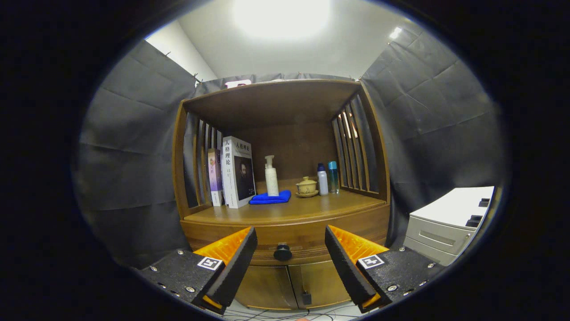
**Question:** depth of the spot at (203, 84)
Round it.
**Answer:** 111 cm

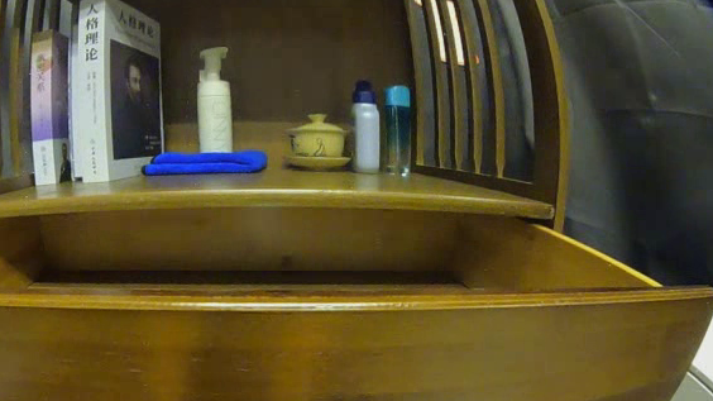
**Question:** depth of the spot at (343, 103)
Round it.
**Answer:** 66 cm

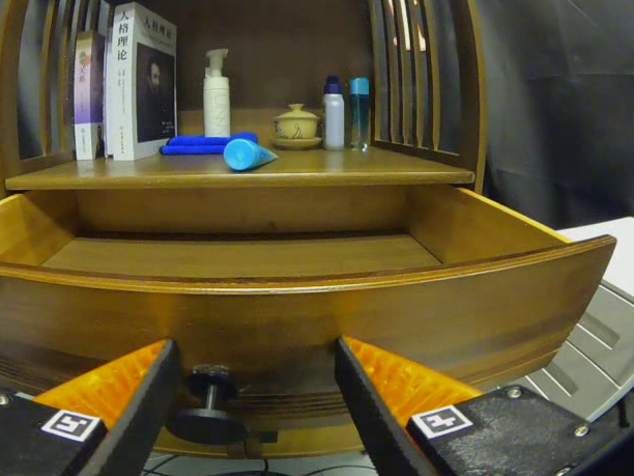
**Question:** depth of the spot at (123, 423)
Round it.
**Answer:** 7 cm

